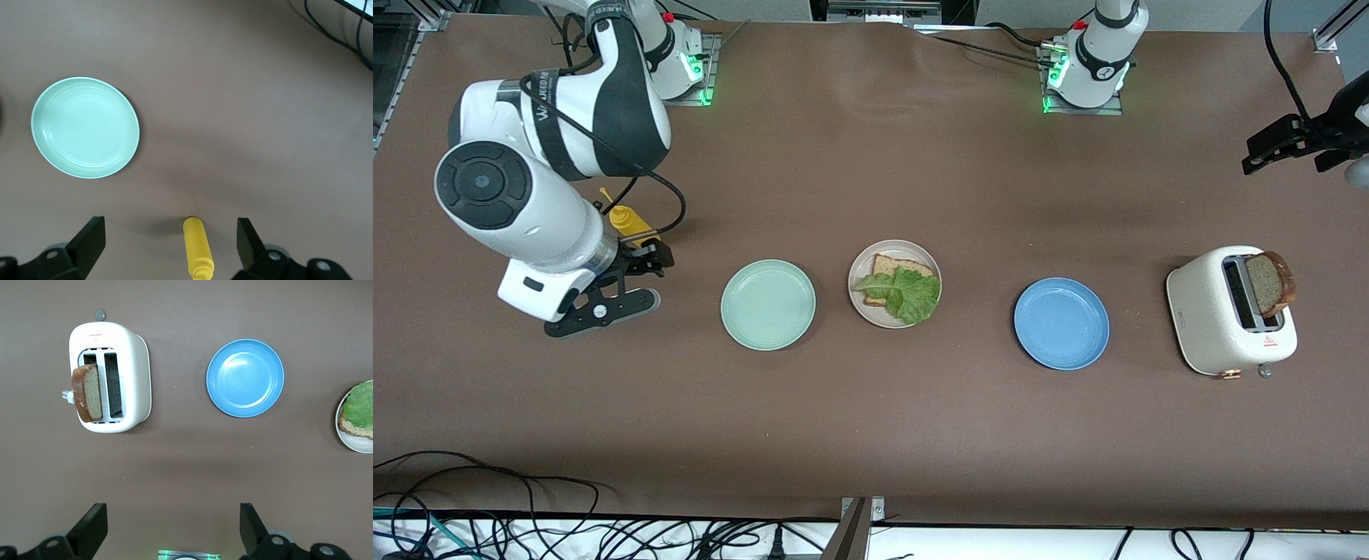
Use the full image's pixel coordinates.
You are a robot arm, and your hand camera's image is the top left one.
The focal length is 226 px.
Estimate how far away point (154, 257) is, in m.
0.553
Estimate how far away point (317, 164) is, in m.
0.530
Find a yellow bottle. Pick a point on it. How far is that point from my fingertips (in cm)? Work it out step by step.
Where the fingertips would meet: pixel (172, 223), depth ≈ 16.4 cm
Yellow bottle: pixel (198, 248), depth ≈ 43.1 cm
Ahead = object depth - fingertip depth = 43.1 - 16.4 = 26.7 cm
Right of the fingertips ≈ 3.1 cm
Down from the fingertips ≈ 14.6 cm
Total distance = √(ahead² + right² + down²) = √(26.7² + 3.1² + 14.6²) = 30.6 cm
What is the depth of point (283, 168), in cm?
52.3
